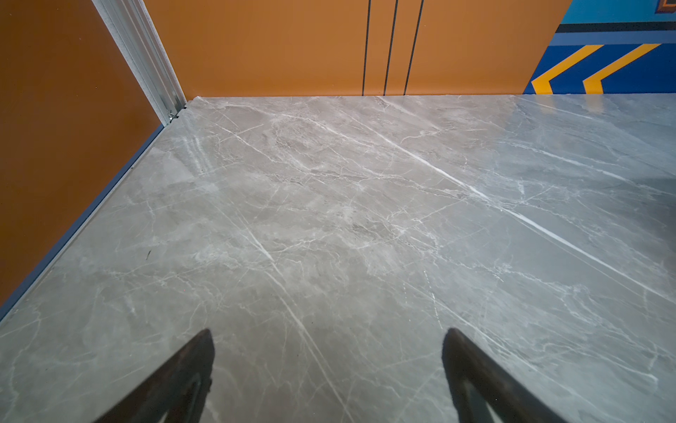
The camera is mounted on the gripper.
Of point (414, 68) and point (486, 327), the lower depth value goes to point (486, 327).
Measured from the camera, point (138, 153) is thirty-three centimetres away.
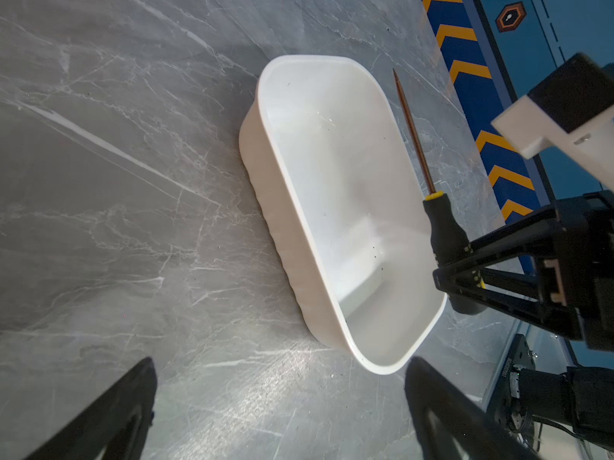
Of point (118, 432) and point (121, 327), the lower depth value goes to point (118, 432).
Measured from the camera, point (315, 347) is twenty-four centimetres away.
